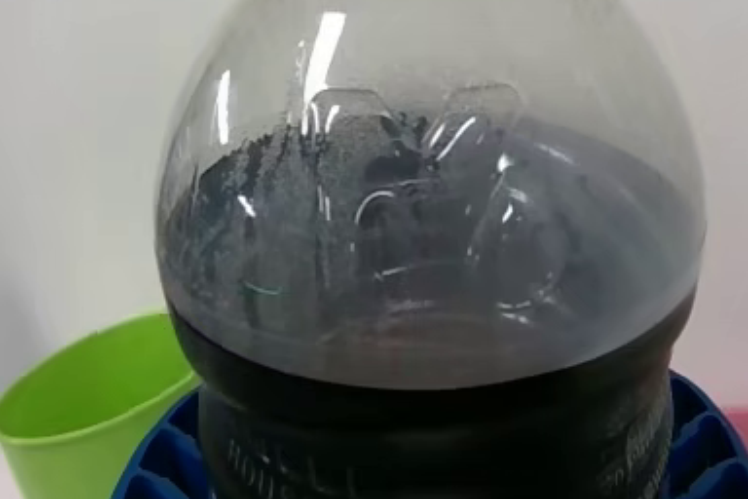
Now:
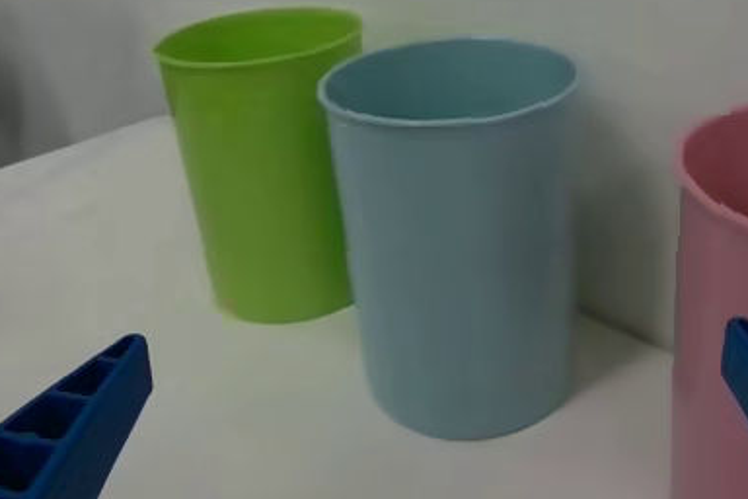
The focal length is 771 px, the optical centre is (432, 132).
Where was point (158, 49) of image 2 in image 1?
out of view
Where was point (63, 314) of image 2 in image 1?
out of view
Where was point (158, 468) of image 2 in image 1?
out of view
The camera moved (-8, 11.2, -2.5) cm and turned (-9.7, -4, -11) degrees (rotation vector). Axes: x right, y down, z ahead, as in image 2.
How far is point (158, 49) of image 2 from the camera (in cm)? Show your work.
Match in image 1: out of view, so can't triangulate
Estimated depth ~ 59.1 cm
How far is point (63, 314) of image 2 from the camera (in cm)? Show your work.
Match in image 1: out of view, so can't triangulate
Estimated depth ~ 64.7 cm
